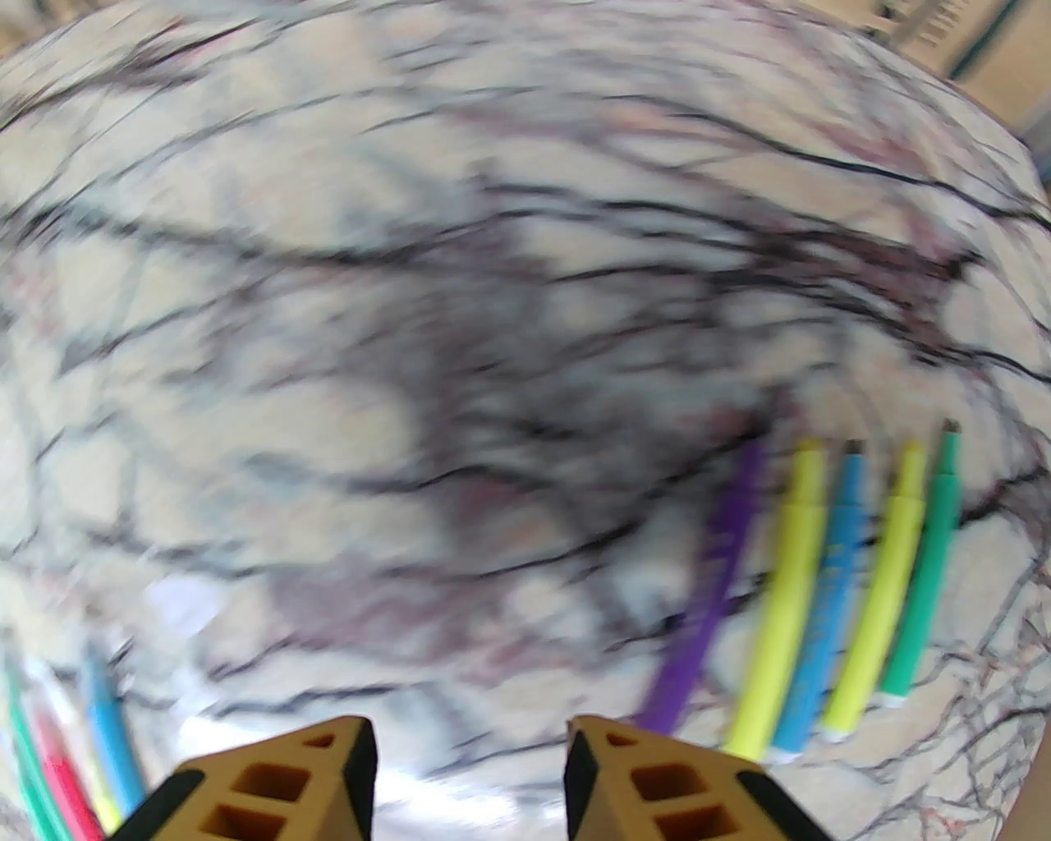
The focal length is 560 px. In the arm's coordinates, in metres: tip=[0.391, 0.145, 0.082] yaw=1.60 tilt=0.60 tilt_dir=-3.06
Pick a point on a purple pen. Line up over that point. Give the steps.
Purple pen: pixel (727, 530)
Spot straight below the gripper: (489, 608)
Error right in the image ≈ 0.078 m
Error up in the image ≈ 0.024 m
Image right, in the arm's axes = (cos(yaw), sin(yaw)) = (cos(1.60), sin(1.60)) = (-0.029, 1.000)
Image up, in the arm's axes = (-sin(yaw), cos(yaw)) = (-1.000, -0.029)
Move = error right · image right + error up · image up = 0.078 · (-0.029, 1.000) + 0.024 · (-1.000, -0.029) = (-0.026, 0.077) m
Target = tip + move = (0.391, 0.145) + (-0.026, 0.077) = (0.365, 0.222) m
Length of the move = √((-0.026)² + 0.077²) = 0.081 m
Already lined up (within 0.02 m)? 0.081 ≥ 0.02, so no
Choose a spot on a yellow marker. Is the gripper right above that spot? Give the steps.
Yellow marker: pixel (800, 530)
Spot straight below the gripper: (489, 608)
Error right in the image ≈ 0.106 m
Error up in the image ≈ 0.021 m
Image right, in the arm's axes = (cos(yaw), sin(yaw)) = (cos(1.60), sin(1.60)) = (-0.029, 1.000)
Image up, in the arm's axes = (-sin(yaw), cos(yaw)) = (-1.000, -0.029)
Move = error right · image right + error up · image up = 0.106 · (-0.029, 1.000) + 0.021 · (-1.000, -0.029) = (-0.024, 0.105) m
Target = tip + move = (0.391, 0.145) + (-0.024, 0.105) = (0.367, 0.250) m
Length of the move = √((-0.024)² + 0.105²) = 0.108 m
Lined up (within 0.02 m)? 0.108 ≥ 0.02, so no
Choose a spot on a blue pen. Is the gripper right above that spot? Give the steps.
Blue pen: pixel (826, 626)
Spot straight below the gripper: (489, 608)
Error right in the image ≈ 0.119 m
Error up in the image ≈ -0.014 m
Image right, in the arm's axes = (cos(yaw), sin(yaw)) = (cos(1.60), sin(1.60)) = (-0.029, 1.000)
Image up, in the arm's axes = (-sin(yaw), cos(yaw)) = (-1.000, -0.029)
Move = error right · image right + error up · image up = 0.119 · (-0.029, 1.000) + (-0.014) · (-1.000, -0.029) = (0.011, 0.119) m
Target = tip + move = (0.391, 0.145) + (0.011, 0.119) = (0.402, 0.264) m
Length of the move = √(0.011² + 0.119²) = 0.120 m
Lined up (within 0.02 m)? 0.120 ≥ 0.02, so no
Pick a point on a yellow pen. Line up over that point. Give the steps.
Yellow pen: pixel (903, 518)
Spot straight below the gripper: (489, 608)
Error right in the image ≈ 0.159 m
Error up in the image ≈ 0.020 m
Image right, in the arm's axes = (cos(yaw), sin(yaw)) = (cos(1.60), sin(1.60)) = (-0.029, 1.000)
Image up, in the arm's axes = (-sin(yaw), cos(yaw)) = (-1.000, -0.029)
Move = error right · image right + error up · image up = 0.159 · (-0.029, 1.000) + 0.020 · (-1.000, -0.029) = (-0.025, 0.158) m
Target = tip + move = (0.391, 0.145) + (-0.025, 0.158) = (0.366, 0.303) m
Length of the move = √((-0.025)² + 0.158²) = 0.160 m
Already lined up (within 0.02 m)? 0.160 ≥ 0.02, so no
